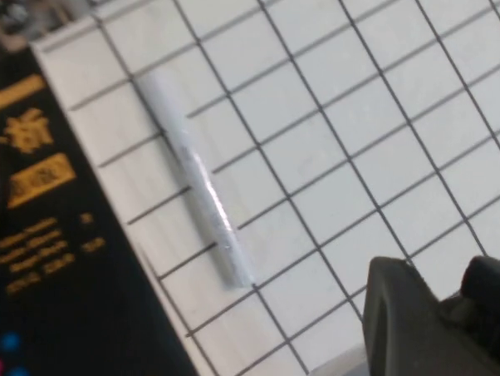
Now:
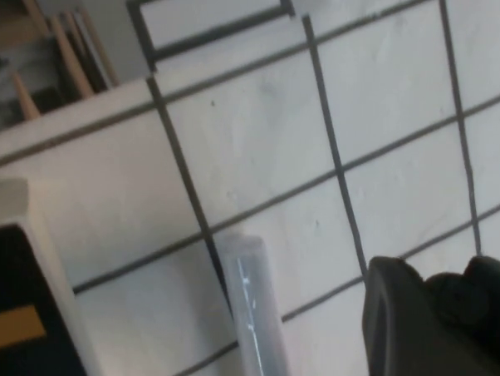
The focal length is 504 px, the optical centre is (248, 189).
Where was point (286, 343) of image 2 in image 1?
[183, 136]
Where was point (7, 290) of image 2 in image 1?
[15, 72]
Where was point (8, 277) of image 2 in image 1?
[15, 66]
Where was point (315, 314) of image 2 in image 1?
[198, 120]
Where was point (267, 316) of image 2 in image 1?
[162, 114]
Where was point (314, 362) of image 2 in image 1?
[205, 148]
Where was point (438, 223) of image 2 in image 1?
[262, 60]
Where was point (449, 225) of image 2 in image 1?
[270, 60]
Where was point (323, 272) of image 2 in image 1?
[196, 95]
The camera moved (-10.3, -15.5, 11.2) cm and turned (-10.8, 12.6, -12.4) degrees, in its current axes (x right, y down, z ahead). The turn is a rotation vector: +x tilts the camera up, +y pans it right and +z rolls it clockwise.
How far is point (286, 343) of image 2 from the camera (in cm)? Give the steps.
Match in image 1: (183, 136)
Lens distortion: small
Without the rotation = (183, 136) rotated by (10.8, -12.6, 12.4) degrees = (86, 5)
Shift in y = 5 - 343 = -338 px
Pixels from centre = 5 - 189 = -184 px
Depth = (focal length × move down - pixels from centre × move ahead) / shift = (504 × (-15.5) - (-184) × 11.2) / (-338) = (-7812 - (-2060.8)) / (-338) = -5751.2 / (-338) = 17.0 cm
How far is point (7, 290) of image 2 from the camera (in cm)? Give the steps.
Match in image 1: (15, 72)
Lens distortion: small
Without the rotation = (15, 72) rotated by (10.8, -12.6, 12.4) degrees = (-113, -133)
Shift in y = -133 - 290 = -423 px
Pixels from centre = -133 - 189 = -322 px
Depth = (focal length × move down - pixels from centre × move ahead) / shift = (504 × (-15.5) - (-322) × 11.2) / (-423) = (-7812 - (-3606.4)) / (-423) = -4205.6 / (-423) = 9.9 cm
